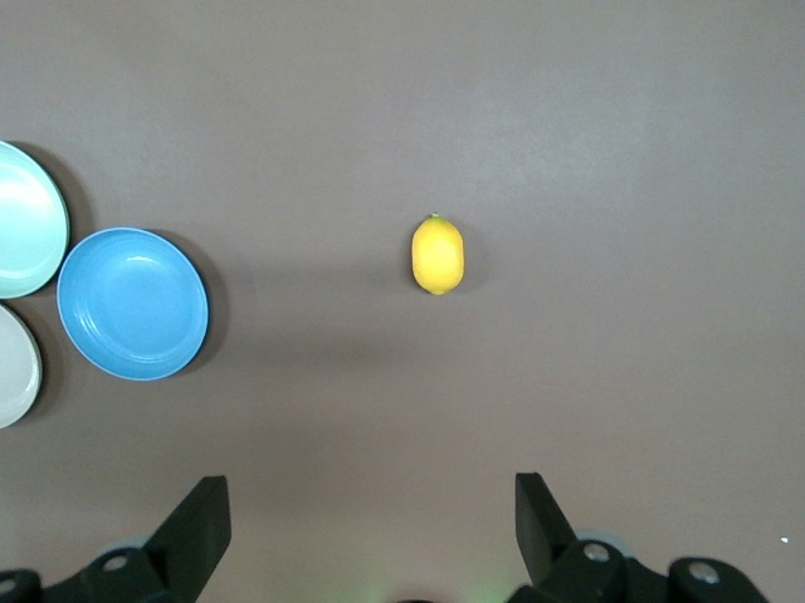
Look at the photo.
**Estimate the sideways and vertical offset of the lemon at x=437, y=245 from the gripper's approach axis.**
Shift 4.9 cm to the right and 8.0 cm up.

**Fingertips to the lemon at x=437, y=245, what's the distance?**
Estimated at 39.4 cm.

